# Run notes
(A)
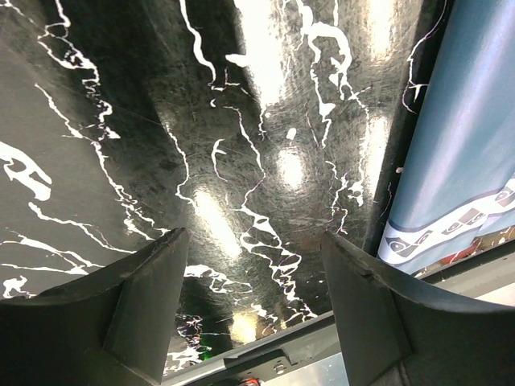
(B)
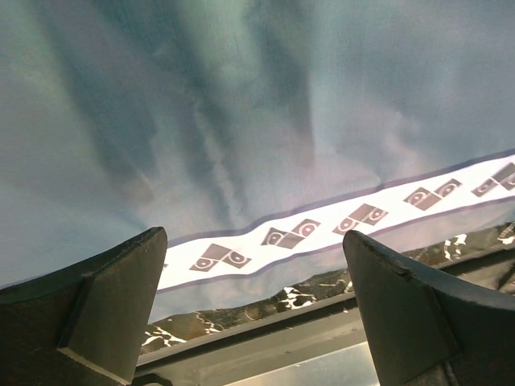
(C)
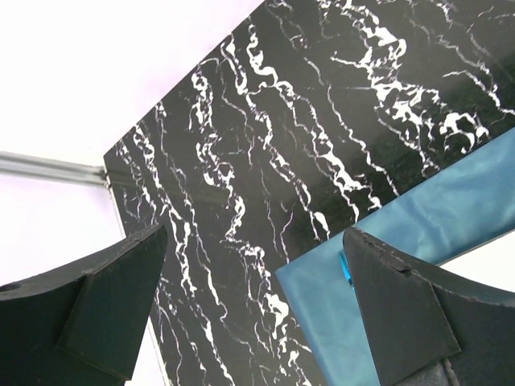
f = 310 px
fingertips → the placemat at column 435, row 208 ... 26.4 centimetres
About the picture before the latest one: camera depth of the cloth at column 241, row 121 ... 14.2 centimetres
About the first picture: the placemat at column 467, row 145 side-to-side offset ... Right: 12.2 centimetres
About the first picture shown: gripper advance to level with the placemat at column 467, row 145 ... 5.8 centimetres
